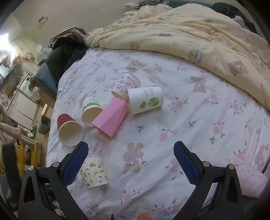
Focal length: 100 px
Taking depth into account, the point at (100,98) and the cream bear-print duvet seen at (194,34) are 19.7 inches apart.
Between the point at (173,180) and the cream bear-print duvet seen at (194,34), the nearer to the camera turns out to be the point at (173,180).
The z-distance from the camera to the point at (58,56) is 24.5 inches.
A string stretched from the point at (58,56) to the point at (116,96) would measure 30.5 inches.
